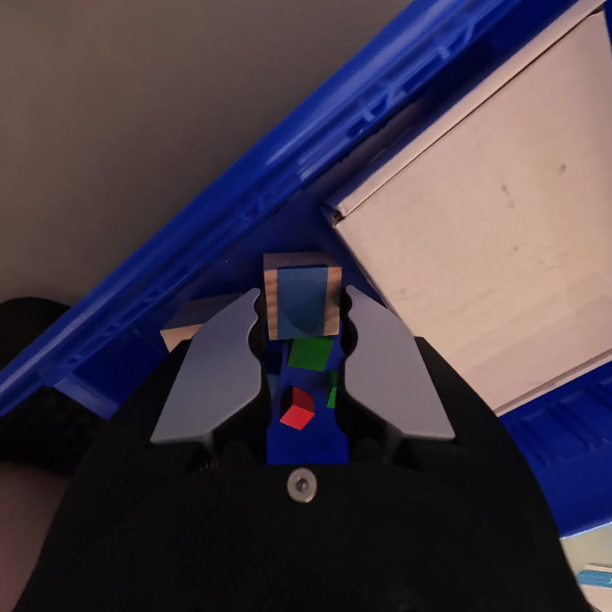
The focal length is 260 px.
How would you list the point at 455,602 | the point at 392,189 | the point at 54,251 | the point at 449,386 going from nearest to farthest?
the point at 455,602 < the point at 449,386 < the point at 392,189 < the point at 54,251

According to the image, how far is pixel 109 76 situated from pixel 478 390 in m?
0.250

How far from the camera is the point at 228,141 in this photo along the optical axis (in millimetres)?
138

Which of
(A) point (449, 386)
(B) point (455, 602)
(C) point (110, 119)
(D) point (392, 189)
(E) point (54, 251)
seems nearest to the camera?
(B) point (455, 602)

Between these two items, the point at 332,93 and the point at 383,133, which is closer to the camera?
the point at 332,93

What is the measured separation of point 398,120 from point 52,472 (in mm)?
356

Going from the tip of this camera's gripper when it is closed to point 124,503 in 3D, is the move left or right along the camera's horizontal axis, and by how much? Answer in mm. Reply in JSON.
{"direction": "left", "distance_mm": 35}

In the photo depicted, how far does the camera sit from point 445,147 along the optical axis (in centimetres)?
9.5

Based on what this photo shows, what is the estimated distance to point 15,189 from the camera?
14.2cm

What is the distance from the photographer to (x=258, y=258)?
162mm

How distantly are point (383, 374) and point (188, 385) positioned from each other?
59 millimetres

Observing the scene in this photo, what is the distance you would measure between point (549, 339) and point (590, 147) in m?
0.086

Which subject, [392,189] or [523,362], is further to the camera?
[523,362]

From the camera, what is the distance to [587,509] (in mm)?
125

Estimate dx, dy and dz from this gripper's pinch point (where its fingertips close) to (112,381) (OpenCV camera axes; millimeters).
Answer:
(-112, 51, 6)

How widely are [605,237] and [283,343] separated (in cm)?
17.4

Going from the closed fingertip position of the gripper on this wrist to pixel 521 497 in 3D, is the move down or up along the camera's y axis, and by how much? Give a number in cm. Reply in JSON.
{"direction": "down", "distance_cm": 4.5}

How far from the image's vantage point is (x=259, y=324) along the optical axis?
105 millimetres

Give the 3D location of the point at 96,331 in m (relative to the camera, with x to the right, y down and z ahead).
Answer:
(-0.072, 0.009, 0.088)

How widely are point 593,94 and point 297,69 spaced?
0.119 meters

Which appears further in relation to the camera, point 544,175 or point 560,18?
point 544,175

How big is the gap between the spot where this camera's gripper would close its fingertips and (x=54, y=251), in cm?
15.5

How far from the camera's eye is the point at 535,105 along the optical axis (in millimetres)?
91

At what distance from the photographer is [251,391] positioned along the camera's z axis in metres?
0.074

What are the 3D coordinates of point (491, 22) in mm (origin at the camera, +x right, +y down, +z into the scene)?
(58, -88, 79)

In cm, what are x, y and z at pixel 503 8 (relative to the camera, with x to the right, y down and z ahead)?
(5.8, -8.6, 7.5)

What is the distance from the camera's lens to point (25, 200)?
0.475 feet
